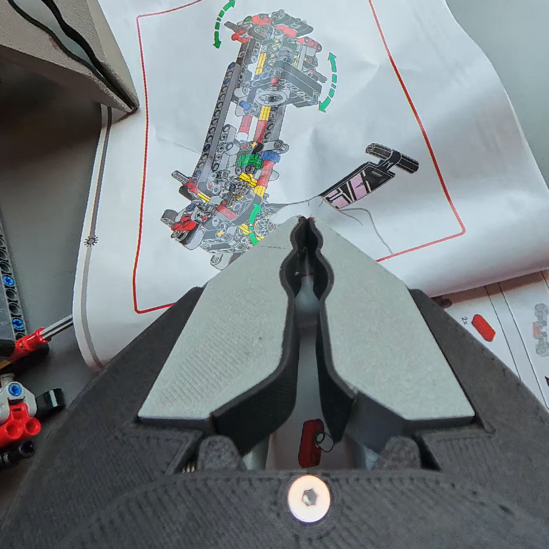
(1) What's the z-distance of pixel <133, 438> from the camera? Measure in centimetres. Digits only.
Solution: 6.5
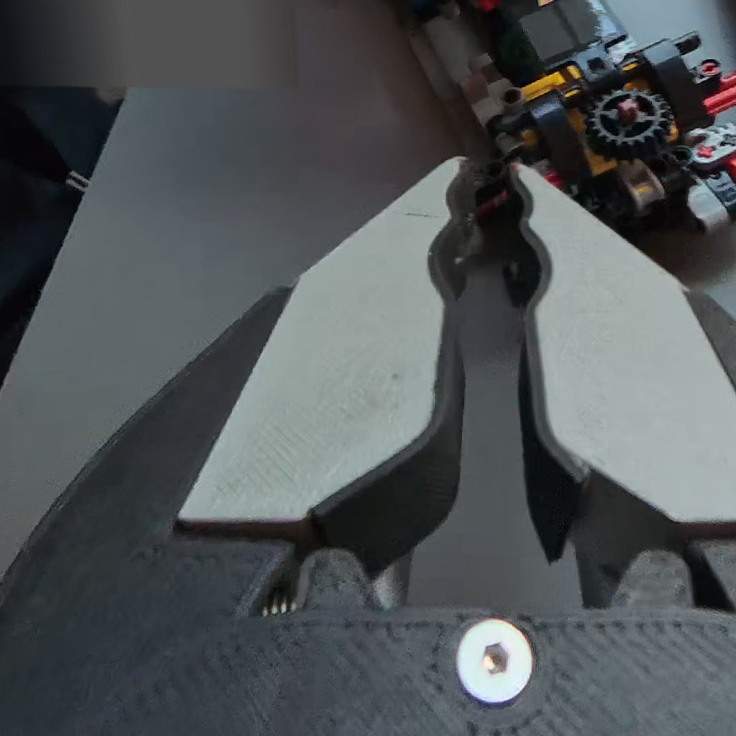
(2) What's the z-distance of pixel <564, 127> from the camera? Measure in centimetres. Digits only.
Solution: 14.5
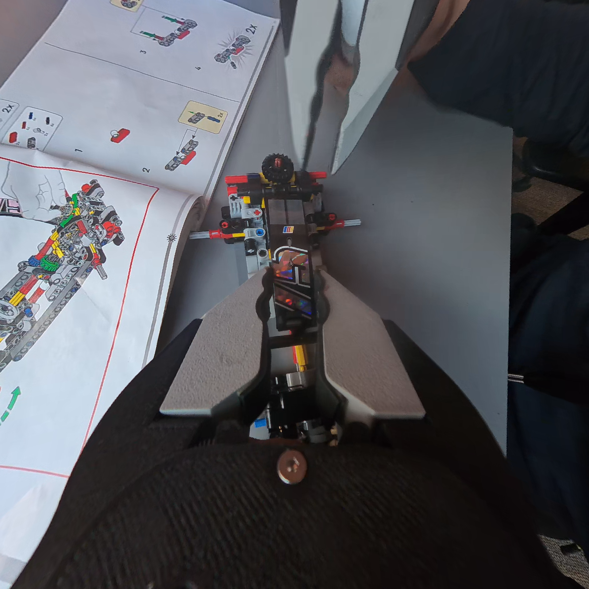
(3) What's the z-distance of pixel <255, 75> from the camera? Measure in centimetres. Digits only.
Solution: 25.0
